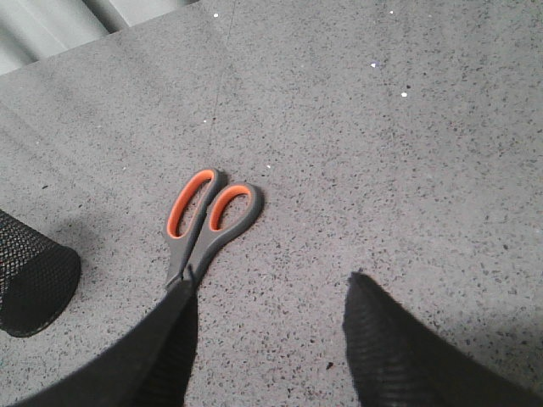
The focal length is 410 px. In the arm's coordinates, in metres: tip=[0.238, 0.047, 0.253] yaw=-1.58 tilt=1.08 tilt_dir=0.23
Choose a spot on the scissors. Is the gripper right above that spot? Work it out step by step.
Scissors: at (206, 218)
Spot straight below the gripper: (389, 402)
Offset right in the image ≈ -0.109 m
Offset up in the image ≈ 0.139 m
Image right, in the arm's axes = (cos(yaw), sin(yaw)) = (cos(-1.58), sin(-1.58)) = (-0.009, -1.000)
Image up, in the arm's axes = (-sin(yaw), cos(yaw)) = (1.000, -0.009)
Move = offset right × image right + offset up × image up = -0.109 × (-0.009, -1.000) + 0.139 × (1.000, -0.009) = (0.140, 0.108) m
New position = tip + move = (0.238, 0.047) + (0.140, 0.108) = (0.378, 0.155) m
Length of the move = √(0.140² + 0.108²) = 0.177 m
Lined up (within 0.02 m)? 0.177 ≥ 0.02, so no
